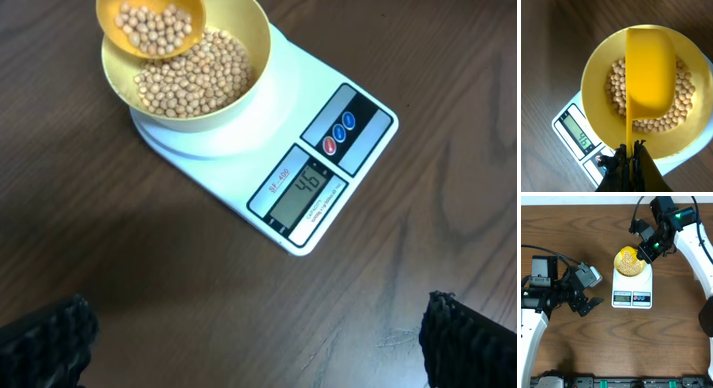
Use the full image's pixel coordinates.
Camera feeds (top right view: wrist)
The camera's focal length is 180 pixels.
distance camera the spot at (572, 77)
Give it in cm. Around 27.6 cm.
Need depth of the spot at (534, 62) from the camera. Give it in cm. The camera is 29.7 cm from the spot at (534, 62).
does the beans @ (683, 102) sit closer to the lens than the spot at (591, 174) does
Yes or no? yes
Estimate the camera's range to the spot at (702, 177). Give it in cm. Approximately 22.3 cm.
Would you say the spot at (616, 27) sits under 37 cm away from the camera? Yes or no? yes
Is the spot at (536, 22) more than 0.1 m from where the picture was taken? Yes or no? yes
